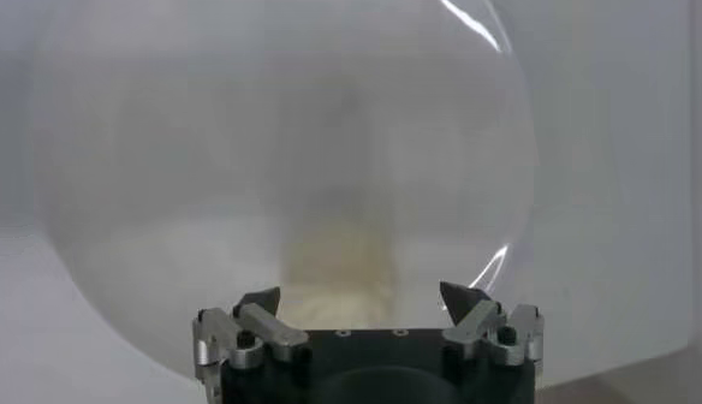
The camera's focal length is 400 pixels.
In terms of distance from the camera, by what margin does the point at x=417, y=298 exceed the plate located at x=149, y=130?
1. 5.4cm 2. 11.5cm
1
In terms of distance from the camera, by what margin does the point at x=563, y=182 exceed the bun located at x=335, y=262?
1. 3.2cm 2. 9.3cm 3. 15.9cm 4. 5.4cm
4
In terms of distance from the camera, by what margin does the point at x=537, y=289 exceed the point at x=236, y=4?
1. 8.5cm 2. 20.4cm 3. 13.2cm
1
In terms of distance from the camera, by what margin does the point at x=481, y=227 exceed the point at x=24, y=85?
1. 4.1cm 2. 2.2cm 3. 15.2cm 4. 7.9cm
4
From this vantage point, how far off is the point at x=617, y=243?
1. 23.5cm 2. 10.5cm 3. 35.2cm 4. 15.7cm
3
